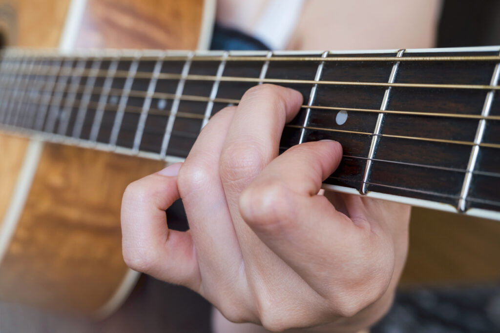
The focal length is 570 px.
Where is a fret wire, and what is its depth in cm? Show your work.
Position in the image: (378, 126)
Endpoints: (360, 193), (400, 49)
Size in the image = sqrt((400 - 360)^2 + (193 - 49)^2) = 149 px
True size ≈ 4.4 cm
Depth = focal length * true size / size in the image = 570 * 4.4 / 149 = 16.8 cm
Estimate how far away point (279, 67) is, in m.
0.197
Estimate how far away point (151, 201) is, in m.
0.201
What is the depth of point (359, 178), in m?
0.170
